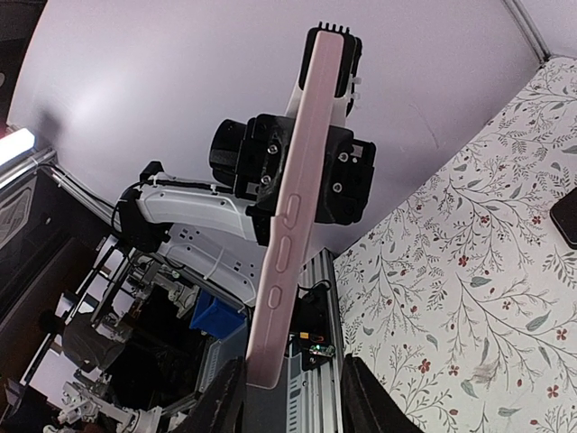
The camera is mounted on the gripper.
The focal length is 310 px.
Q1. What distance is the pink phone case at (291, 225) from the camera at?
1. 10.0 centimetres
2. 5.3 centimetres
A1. 1

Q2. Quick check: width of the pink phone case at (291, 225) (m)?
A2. 0.013 metres.

